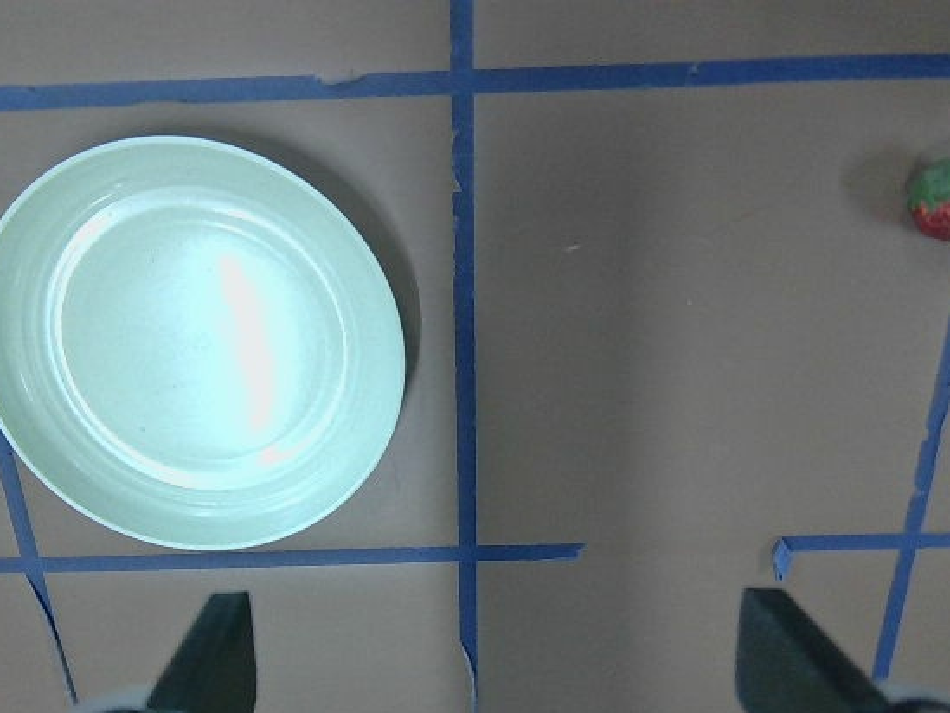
the plate at (189, 343) offset left or right of the fingertips	134 millimetres to the left
remaining stroke from the jaw tips to the plate at (189, 343)	233 millimetres
the plate at (189, 343) vertical alignment error from the gripper's centerline, hand camera	24 millimetres up
